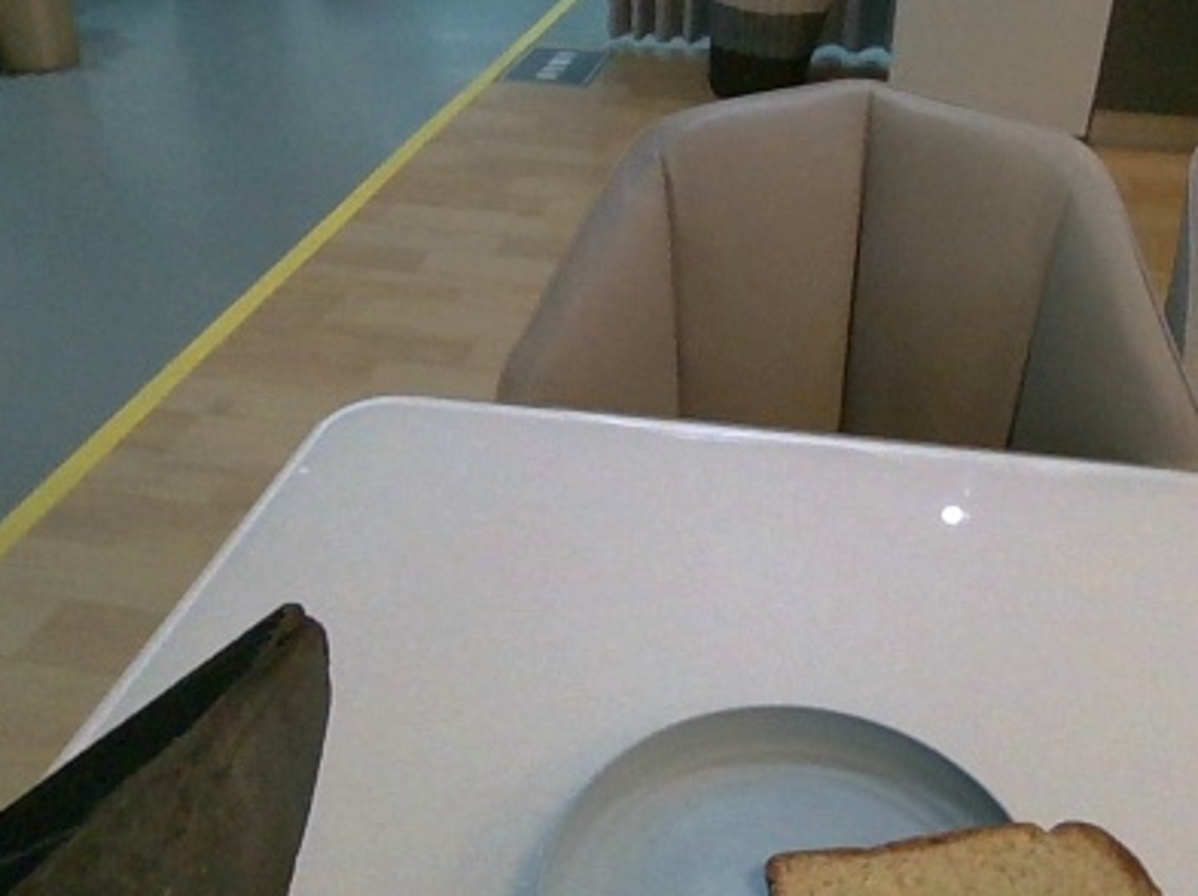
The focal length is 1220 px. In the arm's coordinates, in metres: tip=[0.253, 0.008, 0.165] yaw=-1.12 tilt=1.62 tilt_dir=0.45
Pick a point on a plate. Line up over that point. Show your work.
Plate: at (669, 876)
Going straight down, the gripper lands: below the image
Gap right in the image ≈ -0.015 m
Gap up in the image ≈ 0.264 m
Image right, in the arm's axes = (cos(yaw), sin(yaw)) = (cos(-1.12), sin(-1.12)) = (0.436, -0.900)
Image up, in the arm's axes = (-sin(yaw), cos(yaw)) = (0.900, 0.436)
Move = gap right · image right + gap up · image up = -0.015 · (0.436, -0.900) + 0.264 · (0.900, 0.436) = (0.231, 0.129) m
New position = tip + move = (0.253, 0.008) + (0.231, 0.129) = (0.484, 0.137) m
Distance to move = √(0.231² + 0.129²) = 0.265 m
Lined up to begin with (within 0.02 m)? 0.265 ≥ 0.02, so no
